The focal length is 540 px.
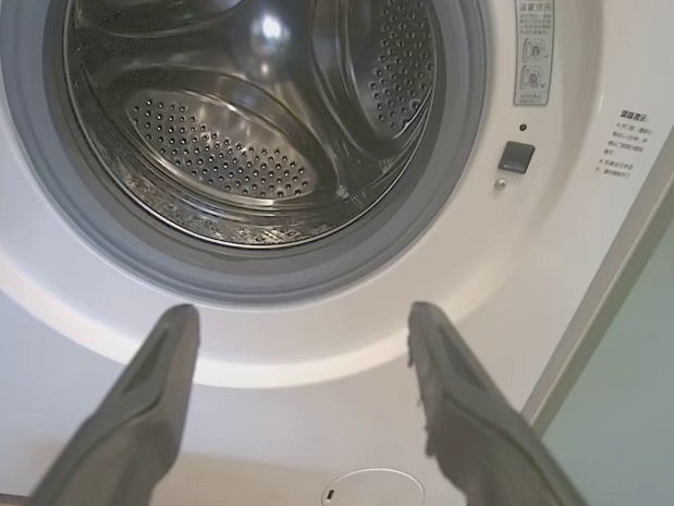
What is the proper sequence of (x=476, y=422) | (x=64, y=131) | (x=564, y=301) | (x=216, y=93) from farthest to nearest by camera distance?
(x=216, y=93), (x=564, y=301), (x=64, y=131), (x=476, y=422)

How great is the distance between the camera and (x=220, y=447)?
0.53m

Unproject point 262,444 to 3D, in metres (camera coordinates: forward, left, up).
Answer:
(0.526, 0.073, -0.189)

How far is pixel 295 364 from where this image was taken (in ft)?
1.62

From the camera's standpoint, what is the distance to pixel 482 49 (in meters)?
0.36

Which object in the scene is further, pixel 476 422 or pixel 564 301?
pixel 564 301

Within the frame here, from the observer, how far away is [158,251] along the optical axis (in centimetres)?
43.7

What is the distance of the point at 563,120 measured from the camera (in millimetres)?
386

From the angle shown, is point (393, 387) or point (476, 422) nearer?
point (476, 422)

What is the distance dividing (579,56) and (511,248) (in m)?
0.15

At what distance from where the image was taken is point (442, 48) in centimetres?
36.5

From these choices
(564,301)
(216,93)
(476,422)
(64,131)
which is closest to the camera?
(476,422)

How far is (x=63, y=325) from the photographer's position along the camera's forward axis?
0.45 meters

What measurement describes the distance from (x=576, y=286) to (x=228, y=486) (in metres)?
0.40

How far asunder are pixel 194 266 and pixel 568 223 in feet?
0.98

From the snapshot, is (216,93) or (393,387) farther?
(216,93)

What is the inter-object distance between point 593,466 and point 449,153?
1.326 ft

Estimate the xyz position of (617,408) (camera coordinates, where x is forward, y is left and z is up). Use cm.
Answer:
(53.4, -27.7, -15.4)

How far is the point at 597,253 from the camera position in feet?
1.41

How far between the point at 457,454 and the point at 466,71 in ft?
1.09

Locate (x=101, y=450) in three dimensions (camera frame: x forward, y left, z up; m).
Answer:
(0.073, 0.033, -0.027)

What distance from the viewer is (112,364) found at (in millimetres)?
462

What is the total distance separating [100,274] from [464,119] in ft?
1.02
